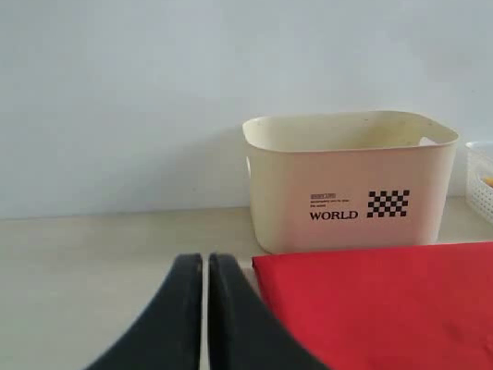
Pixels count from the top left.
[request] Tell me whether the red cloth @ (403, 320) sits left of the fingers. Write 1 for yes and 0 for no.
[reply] 0
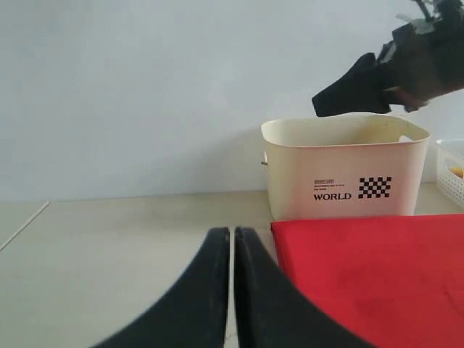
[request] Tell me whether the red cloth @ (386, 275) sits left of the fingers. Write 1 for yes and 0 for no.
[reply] 0
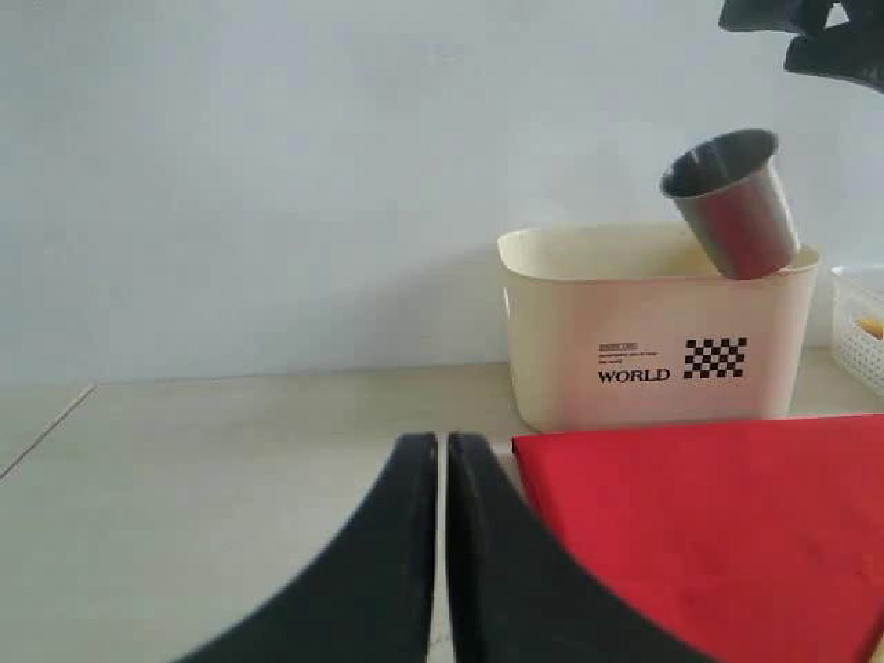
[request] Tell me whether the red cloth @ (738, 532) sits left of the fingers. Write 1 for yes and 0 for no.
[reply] 0
